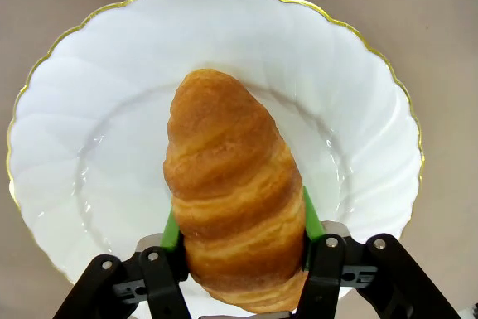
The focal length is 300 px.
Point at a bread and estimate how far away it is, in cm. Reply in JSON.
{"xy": [232, 187], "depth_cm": 10.6}
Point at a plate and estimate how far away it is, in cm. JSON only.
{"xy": [70, 120], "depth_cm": 12.3}
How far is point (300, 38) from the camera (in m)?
0.105
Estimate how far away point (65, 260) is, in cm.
16.3
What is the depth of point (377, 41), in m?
0.117
